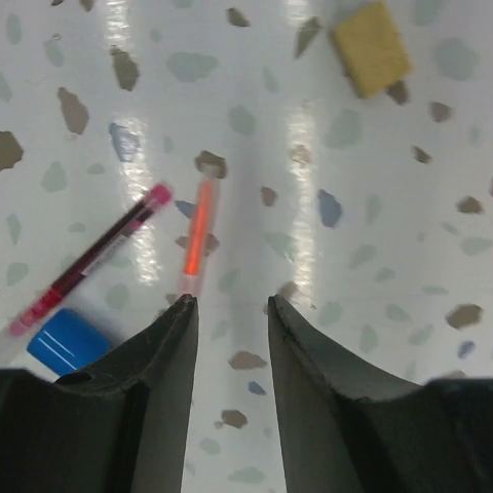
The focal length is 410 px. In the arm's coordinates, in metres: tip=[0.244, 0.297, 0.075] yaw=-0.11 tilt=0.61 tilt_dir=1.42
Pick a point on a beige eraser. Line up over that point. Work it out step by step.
Beige eraser: at (376, 61)
Where the gripper would land: (229, 257)
Offset right in the image ≈ 0.061 m
Offset up in the image ≈ 0.090 m
Image right, in the arm's axes = (cos(yaw), sin(yaw)) = (cos(-0.11), sin(-0.11)) = (0.994, -0.110)
Image up, in the arm's axes = (-sin(yaw), cos(yaw)) = (0.110, 0.994)
Move = offset right × image right + offset up × image up = 0.061 × (0.994, -0.110) + 0.090 × (0.110, 0.994) = (0.071, 0.083) m
New position = tip + move = (0.244, 0.297) + (0.071, 0.083) = (0.315, 0.380) m
Length of the move = √(0.071² + 0.083²) = 0.109 m
Lined up before moving (within 0.02 m)? 0.109 ≥ 0.02, so no
